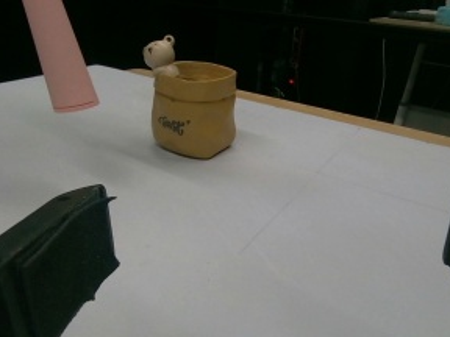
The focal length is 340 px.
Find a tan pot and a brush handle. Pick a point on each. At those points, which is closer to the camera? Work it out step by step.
Tan pot: at (192, 127), depth ≈ 31.1 cm
Brush handle: at (71, 89), depth ≈ 23.6 cm
Comparison: 23.6 < 31.1
Closer to the camera: brush handle
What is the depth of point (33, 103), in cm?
44.2
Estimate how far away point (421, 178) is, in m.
0.317
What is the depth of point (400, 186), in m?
0.304
